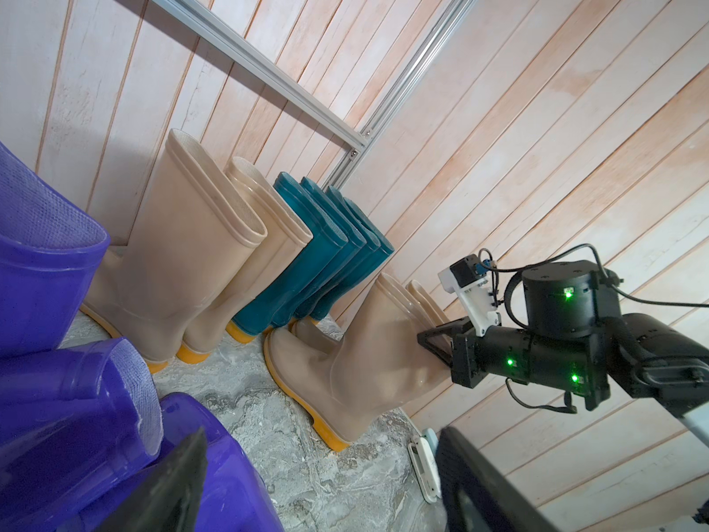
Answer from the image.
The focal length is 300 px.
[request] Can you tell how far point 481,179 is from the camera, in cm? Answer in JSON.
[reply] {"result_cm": 73.6}
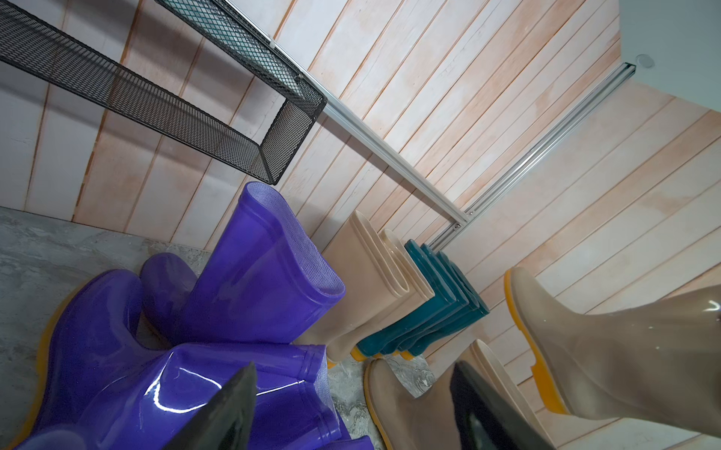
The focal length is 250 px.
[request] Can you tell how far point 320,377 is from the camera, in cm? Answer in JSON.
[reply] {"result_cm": 26.4}
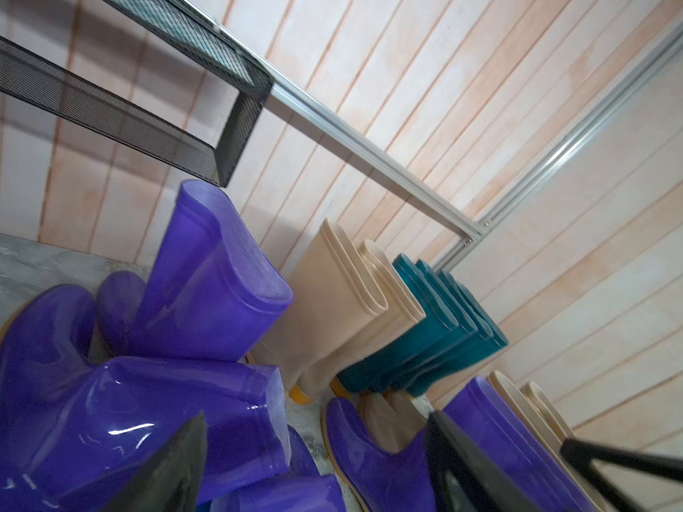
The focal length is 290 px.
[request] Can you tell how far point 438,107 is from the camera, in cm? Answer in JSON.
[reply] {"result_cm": 57.8}
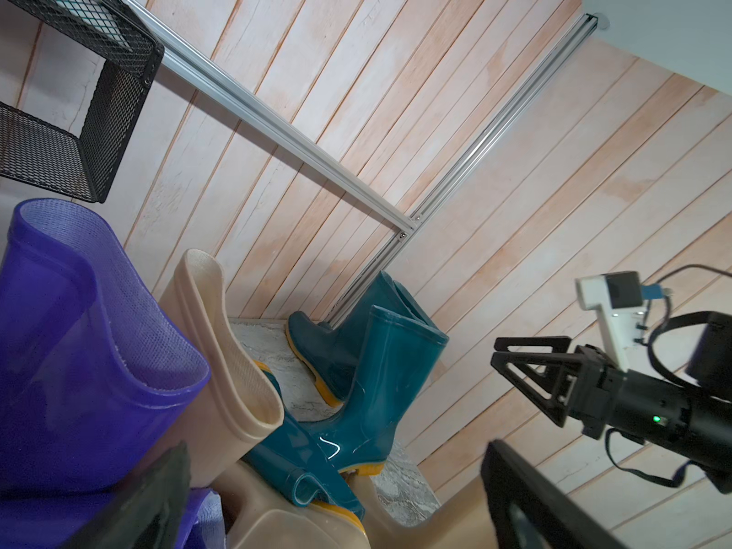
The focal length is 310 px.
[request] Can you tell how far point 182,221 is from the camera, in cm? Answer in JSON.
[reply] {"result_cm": 45.5}
